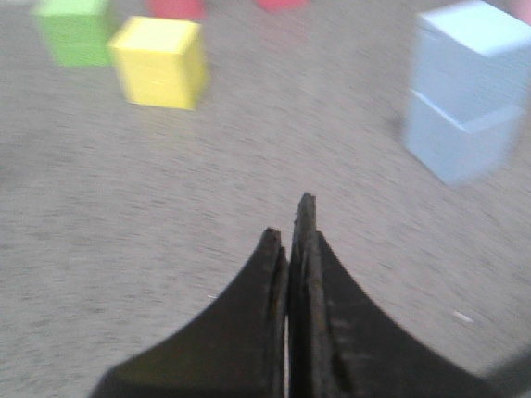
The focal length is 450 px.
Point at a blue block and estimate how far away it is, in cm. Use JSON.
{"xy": [460, 152], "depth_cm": 34.9}
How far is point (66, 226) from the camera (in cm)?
34.1
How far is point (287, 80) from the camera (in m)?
0.486
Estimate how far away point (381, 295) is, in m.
0.299
